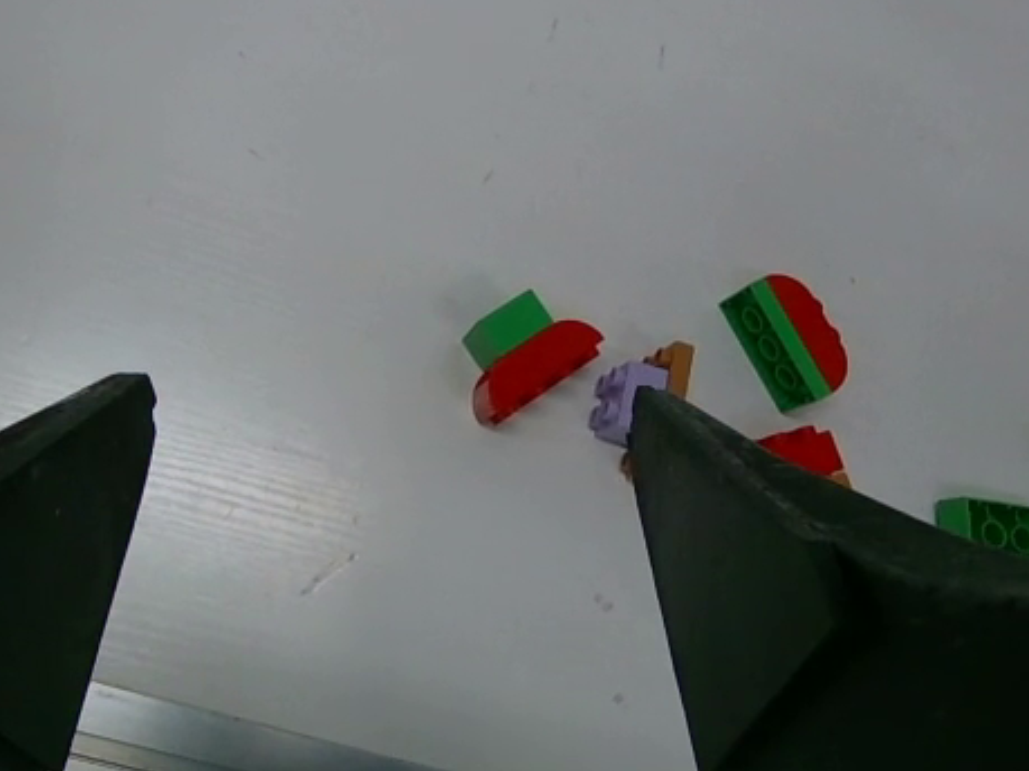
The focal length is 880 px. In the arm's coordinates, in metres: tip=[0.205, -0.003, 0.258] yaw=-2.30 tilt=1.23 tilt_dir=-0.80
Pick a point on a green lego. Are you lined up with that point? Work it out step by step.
Green lego: at (1016, 530)
Going straight down, the gripper lands at: (300, 532)
Error right in the picture ≈ 0.340 m
Error up in the picture ≈ 0.005 m
Picture right, in the arm's axes = (cos(yaw), sin(yaw)) = (cos(-2.30), sin(-2.30)) = (-0.666, -0.746)
Picture up, in the arm's axes = (-sin(yaw), cos(yaw)) = (0.746, -0.666)
Move = error right × picture right + error up × picture up = 0.340 × (-0.666, -0.746) + 0.005 × (0.746, -0.666) = (-0.223, -0.257) m
New position = tip + move = (0.205, -0.003) + (-0.223, -0.257) = (-0.018, -0.260) m
Distance to move = √((-0.223)² + (-0.257)²) = 0.340 m
Lined up (within 0.02 m)? 0.340 ≥ 0.02, so no
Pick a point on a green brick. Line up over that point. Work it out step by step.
Green brick: at (776, 353)
Going straight down, the gripper lands at: (300, 532)
Error right in the picture ≈ 0.222 m
Error up in the picture ≈ 0.086 m
Picture right, in the arm's axes = (cos(yaw), sin(yaw)) = (cos(-2.30), sin(-2.30)) = (-0.666, -0.746)
Picture up, in the arm's axes = (-sin(yaw), cos(yaw)) = (0.746, -0.666)
Move = error right × picture right + error up × picture up = 0.222 × (-0.666, -0.746) + 0.086 × (0.746, -0.666) = (-0.084, -0.223) m
New position = tip + move = (0.205, -0.003) + (-0.084, -0.223) = (0.121, -0.226) m
Distance to move = √((-0.084)² + (-0.223)²) = 0.238 m
Lined up before the move (within 0.02 m)? 0.238 ≥ 0.02, so no
